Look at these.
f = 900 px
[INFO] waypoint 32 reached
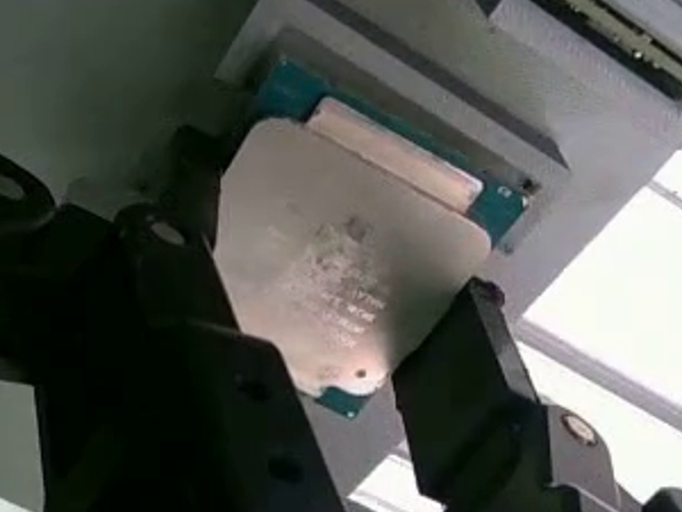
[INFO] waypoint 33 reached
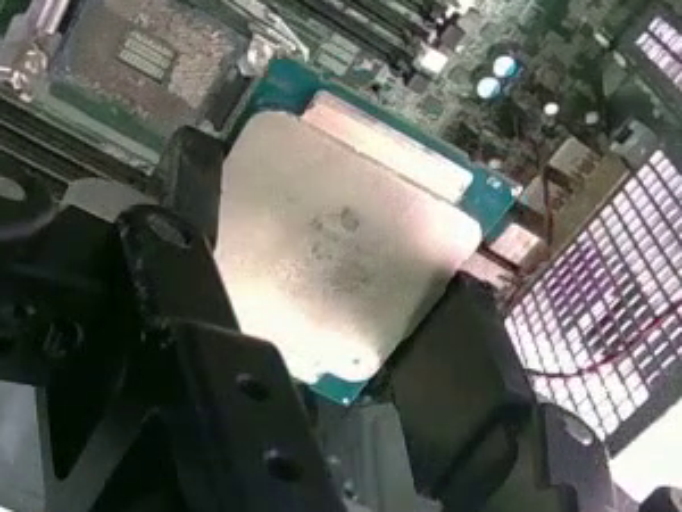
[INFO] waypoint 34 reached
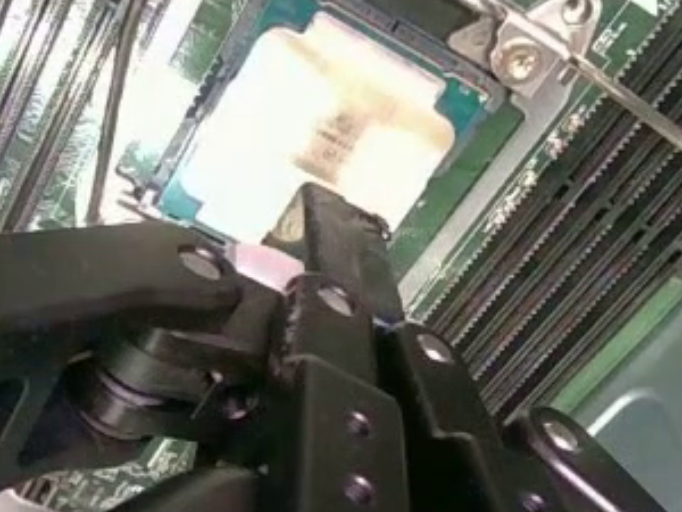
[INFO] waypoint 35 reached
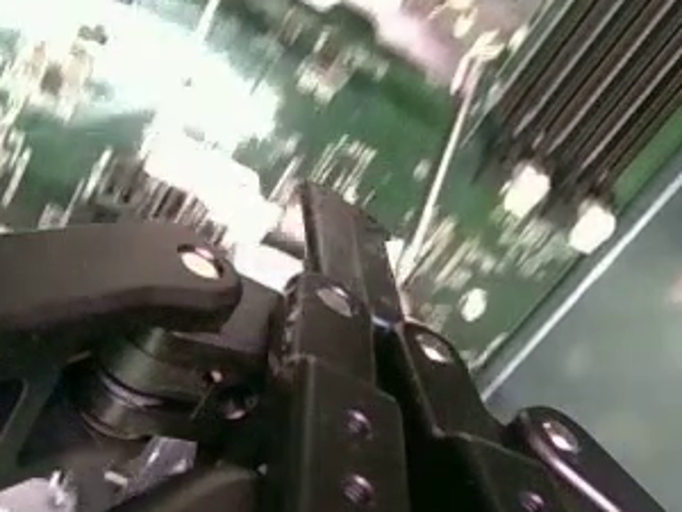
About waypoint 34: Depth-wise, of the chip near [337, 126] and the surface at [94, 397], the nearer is the surface at [94, 397].
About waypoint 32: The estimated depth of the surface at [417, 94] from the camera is 14.2 cm.
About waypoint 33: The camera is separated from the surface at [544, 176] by 34.5 cm.
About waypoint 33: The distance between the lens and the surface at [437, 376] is 14.3 cm.
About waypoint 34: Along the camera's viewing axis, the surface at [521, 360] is 21.3 cm out.
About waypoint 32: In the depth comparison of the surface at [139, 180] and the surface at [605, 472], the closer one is the surface at [605, 472].
